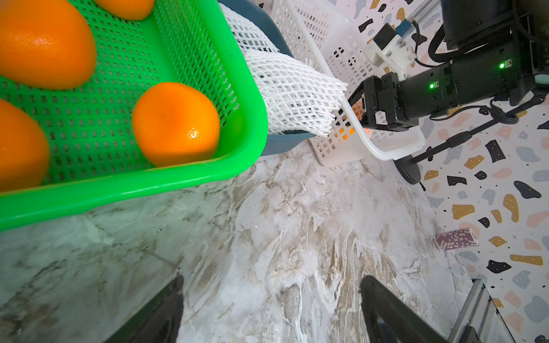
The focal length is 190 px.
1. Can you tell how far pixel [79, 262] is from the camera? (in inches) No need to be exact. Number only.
6
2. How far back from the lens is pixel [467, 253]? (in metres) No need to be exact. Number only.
0.55
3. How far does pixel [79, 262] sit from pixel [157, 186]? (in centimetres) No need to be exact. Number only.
11
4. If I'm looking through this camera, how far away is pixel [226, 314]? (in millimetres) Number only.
178
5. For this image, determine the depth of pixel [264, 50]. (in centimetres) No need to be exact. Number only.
28
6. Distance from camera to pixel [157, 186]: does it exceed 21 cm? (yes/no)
no
